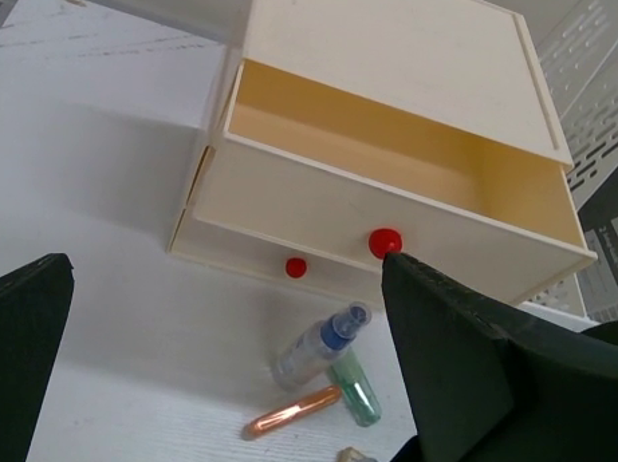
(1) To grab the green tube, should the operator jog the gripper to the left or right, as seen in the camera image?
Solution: Right.
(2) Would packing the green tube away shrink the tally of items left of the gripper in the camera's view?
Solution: No.
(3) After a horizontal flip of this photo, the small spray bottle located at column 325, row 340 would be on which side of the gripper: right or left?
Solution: Left.
